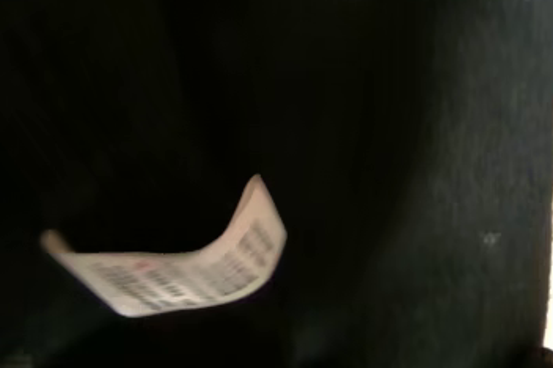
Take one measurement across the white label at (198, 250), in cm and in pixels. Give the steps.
Actual size ≈ 5.1 cm
Edges: (82, 281), (283, 228)
Apparent size = sqrt((283 - 82)^2 + (281 - 228)^2) = 208 px
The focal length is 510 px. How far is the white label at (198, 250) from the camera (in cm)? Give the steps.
Distance = focal length * actual size / apparent size = 510 * 5.1 / 208 = 12.5 cm
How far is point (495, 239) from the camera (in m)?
0.11
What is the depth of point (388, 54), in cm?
9.6
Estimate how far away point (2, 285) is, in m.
0.13
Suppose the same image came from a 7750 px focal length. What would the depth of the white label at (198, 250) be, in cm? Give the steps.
Distance = focal length * actual size / apparent size = 7750 * 5.1 / 208 = 190.0 cm
